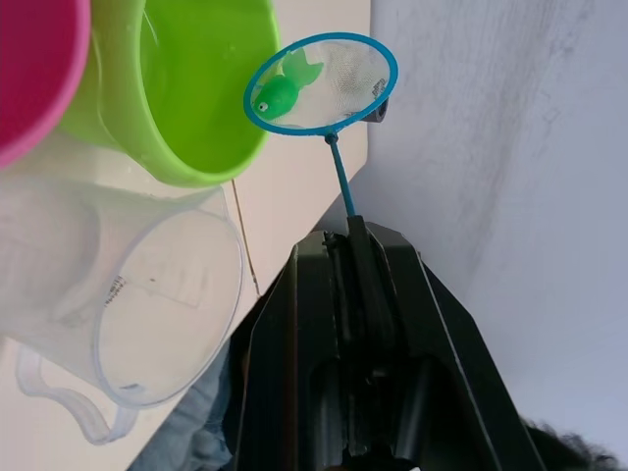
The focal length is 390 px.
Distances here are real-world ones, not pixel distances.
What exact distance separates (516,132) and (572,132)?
0.08 m

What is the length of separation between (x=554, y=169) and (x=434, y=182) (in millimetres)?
208

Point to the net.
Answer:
(323,82)

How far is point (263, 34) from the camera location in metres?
0.21

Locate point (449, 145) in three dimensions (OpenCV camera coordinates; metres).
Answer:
(0.246, -0.157, 0.691)

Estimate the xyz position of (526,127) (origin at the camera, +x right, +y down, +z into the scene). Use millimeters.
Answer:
(337, -168, 604)

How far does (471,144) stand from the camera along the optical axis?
0.67 m

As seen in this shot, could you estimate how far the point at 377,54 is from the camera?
187mm

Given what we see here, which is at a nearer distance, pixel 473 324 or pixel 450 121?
pixel 473 324

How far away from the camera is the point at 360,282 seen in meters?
0.07

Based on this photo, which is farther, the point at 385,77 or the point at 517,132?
the point at 517,132

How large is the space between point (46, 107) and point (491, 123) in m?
0.65

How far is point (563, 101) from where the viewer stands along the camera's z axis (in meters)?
0.56

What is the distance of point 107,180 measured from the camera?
8.88 inches

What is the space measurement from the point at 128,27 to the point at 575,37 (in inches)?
23.26

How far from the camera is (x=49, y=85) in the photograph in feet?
0.40

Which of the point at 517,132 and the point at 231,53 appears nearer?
the point at 231,53

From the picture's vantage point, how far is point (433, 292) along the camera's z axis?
0.217ft
